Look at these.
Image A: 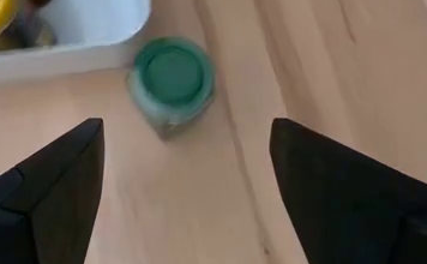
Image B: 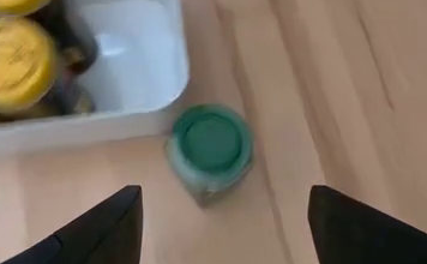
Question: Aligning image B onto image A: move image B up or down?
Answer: up

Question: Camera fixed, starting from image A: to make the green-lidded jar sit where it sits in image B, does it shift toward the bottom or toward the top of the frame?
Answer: toward the bottom

